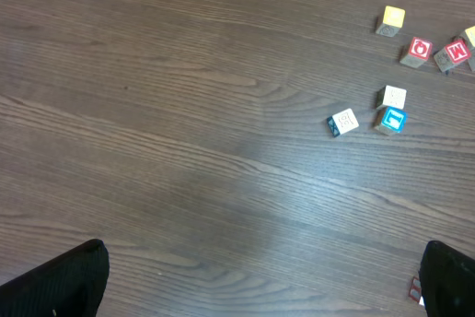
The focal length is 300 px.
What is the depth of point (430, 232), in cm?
43.7
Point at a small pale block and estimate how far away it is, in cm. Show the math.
Location: (343, 123)
Opposite edges: (329, 128), (354, 116)
Size in pixels = √((354 - 329)² + (128 - 116)²) = 28 px
Actual size ≈ 3.9 cm
Distance from the camera = focal length × actual size / size in pixels = 300 × 3.9 / 28 = 41.8 cm
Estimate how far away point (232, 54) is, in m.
0.472
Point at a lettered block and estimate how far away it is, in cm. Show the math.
Location: (390, 22)
Opposite edges: (378, 18), (402, 24)
Size in pixels = √((402 - 378)² + (24 - 18)²) = 25 px
Actual size ≈ 3.7 cm
Distance from the camera = focal length × actual size / size in pixels = 300 × 3.7 / 25 = 44.4 cm
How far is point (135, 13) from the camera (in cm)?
48.0
